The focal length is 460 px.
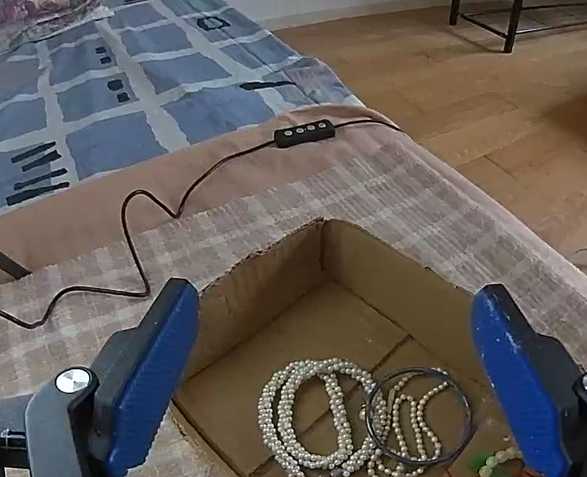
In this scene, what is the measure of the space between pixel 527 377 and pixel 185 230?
356 millimetres

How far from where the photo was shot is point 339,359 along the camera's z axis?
0.29m

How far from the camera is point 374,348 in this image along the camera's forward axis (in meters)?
0.31

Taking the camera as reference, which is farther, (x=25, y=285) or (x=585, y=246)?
(x=585, y=246)

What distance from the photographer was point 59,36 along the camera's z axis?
82.2cm

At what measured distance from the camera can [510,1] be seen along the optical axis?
76.45 inches

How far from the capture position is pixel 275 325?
0.33 meters

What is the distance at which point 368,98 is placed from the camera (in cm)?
125.1

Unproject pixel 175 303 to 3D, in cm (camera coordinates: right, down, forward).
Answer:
(-2.8, 1.6, 10.8)

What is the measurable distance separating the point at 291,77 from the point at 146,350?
61.6 cm

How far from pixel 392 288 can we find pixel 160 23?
80.0cm

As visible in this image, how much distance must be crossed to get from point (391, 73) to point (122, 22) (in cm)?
84.5

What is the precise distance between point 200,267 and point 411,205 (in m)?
0.20

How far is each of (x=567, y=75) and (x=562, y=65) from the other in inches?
3.96

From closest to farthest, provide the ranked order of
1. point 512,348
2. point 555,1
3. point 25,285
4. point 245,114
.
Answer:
point 512,348 < point 25,285 < point 245,114 < point 555,1

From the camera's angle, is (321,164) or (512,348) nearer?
(512,348)

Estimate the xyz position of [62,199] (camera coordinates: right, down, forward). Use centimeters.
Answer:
(-23.7, -3.3, 43.4)

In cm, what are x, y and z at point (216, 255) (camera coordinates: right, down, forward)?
(-6.4, 1.5, 38.6)

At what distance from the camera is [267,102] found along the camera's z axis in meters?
0.60

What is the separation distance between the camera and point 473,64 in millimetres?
1426

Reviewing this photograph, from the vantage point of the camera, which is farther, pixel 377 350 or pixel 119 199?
pixel 119 199

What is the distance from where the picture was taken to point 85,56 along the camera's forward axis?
740 mm

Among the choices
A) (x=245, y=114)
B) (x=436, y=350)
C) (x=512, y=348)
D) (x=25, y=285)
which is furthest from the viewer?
(x=245, y=114)
